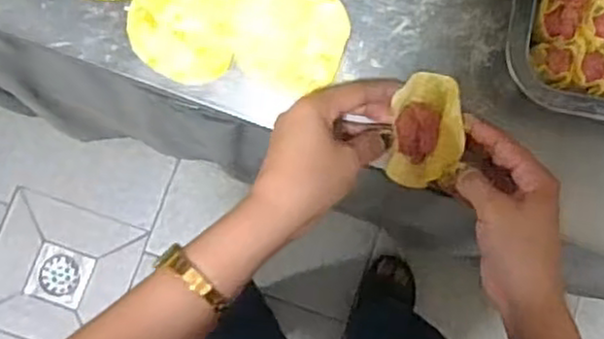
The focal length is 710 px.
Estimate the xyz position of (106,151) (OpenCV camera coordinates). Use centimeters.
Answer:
(-35.1, -3.3, 131.2)

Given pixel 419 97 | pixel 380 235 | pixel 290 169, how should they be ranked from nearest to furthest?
pixel 290 169, pixel 419 97, pixel 380 235

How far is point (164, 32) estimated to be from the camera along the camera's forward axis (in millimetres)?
519

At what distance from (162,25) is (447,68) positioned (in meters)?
0.208

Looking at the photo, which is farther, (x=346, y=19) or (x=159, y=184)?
(x=159, y=184)

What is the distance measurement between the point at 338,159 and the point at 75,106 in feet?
1.892

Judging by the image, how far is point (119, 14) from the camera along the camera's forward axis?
52.3 cm

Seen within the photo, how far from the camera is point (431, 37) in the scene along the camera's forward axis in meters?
0.521

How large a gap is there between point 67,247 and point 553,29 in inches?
41.70

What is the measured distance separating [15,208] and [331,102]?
100.2 cm

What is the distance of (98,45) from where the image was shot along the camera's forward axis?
0.521m

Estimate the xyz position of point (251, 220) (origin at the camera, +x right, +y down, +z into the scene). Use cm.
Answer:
(-2.9, 3.0, 41.7)

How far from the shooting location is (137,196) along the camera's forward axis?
1333 millimetres

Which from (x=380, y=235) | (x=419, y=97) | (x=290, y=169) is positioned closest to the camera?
(x=290, y=169)

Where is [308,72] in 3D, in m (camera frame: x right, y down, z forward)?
(0.005, -0.070, 0.515)

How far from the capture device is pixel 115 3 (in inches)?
20.62

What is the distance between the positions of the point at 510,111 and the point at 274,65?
0.182 meters

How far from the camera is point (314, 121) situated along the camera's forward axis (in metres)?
0.441

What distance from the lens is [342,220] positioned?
1.380 metres

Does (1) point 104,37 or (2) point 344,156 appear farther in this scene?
(1) point 104,37

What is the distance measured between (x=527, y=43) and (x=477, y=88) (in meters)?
0.056

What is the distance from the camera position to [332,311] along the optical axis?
125.9 centimetres
